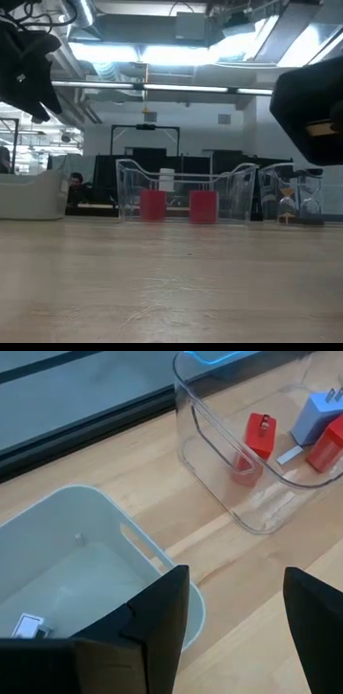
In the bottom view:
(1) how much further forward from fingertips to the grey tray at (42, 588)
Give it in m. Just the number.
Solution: 0.127
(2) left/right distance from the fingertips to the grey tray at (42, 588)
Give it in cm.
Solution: 14.9 to the left
